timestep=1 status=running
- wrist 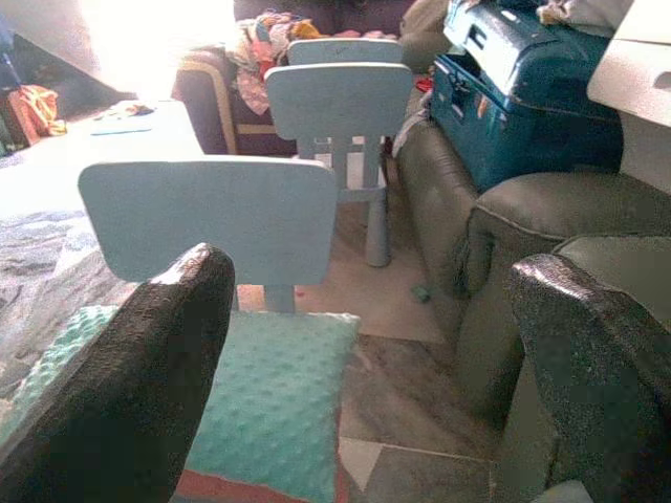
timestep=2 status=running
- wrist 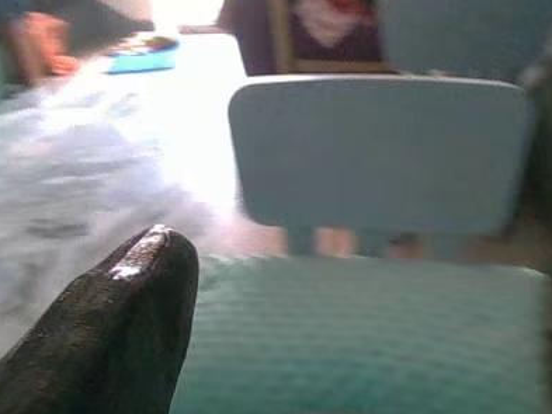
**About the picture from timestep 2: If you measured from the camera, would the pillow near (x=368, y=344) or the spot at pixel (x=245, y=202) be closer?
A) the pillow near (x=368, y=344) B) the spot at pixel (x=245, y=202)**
A

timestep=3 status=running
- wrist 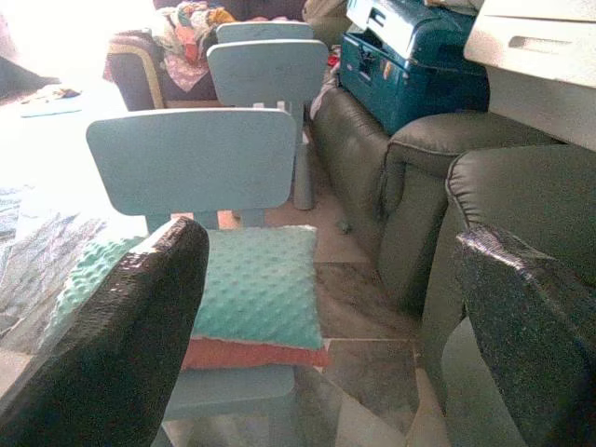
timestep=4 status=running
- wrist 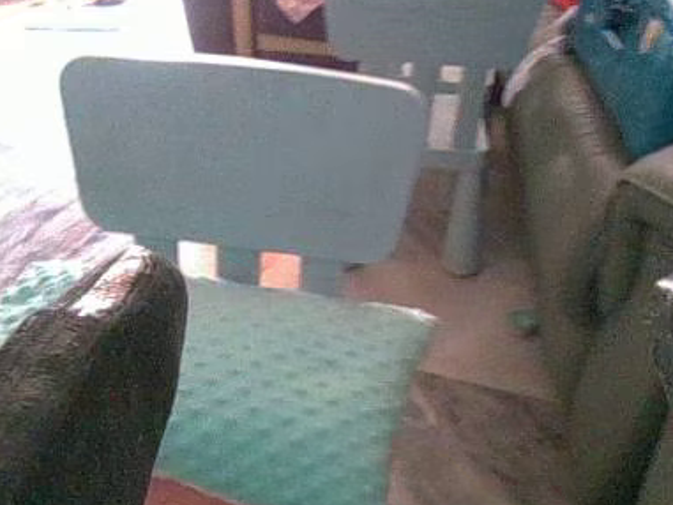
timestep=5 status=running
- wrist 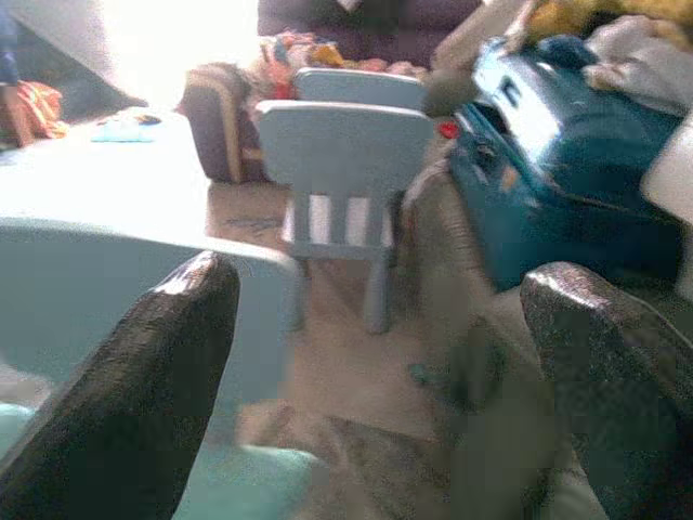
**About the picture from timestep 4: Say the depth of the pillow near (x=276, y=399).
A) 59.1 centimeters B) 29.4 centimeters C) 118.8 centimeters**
A

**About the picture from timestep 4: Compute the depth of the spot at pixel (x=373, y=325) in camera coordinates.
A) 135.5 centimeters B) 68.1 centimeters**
B

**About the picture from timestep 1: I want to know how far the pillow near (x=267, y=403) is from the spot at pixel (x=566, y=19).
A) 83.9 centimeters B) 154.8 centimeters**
A

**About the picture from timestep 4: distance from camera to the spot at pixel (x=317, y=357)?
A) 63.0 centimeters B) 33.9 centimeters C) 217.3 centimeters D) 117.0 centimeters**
A

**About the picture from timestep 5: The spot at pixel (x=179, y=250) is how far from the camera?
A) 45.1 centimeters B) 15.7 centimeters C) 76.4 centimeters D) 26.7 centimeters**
A

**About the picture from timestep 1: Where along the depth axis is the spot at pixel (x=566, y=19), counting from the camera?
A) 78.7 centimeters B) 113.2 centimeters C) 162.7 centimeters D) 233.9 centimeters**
A

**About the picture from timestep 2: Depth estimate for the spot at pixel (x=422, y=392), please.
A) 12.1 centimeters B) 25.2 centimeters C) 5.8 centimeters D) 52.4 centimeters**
D

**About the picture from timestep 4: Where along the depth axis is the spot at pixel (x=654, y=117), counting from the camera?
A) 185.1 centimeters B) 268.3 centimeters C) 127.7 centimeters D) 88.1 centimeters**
D

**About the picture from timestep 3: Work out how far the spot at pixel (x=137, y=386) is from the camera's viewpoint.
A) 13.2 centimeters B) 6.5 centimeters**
B

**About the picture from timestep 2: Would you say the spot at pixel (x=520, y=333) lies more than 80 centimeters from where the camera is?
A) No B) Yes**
A

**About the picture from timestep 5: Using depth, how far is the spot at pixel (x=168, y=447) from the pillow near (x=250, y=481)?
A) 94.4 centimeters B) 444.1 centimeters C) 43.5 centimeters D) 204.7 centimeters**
C

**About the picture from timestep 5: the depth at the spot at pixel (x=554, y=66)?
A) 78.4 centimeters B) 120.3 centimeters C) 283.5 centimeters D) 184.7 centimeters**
A

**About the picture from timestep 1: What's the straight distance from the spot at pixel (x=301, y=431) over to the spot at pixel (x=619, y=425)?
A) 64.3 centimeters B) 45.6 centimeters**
B

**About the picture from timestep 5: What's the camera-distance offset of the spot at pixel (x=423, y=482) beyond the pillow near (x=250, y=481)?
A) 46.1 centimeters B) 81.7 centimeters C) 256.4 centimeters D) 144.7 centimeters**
A

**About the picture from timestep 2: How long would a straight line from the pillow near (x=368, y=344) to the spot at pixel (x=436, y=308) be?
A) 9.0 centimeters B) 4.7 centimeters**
A

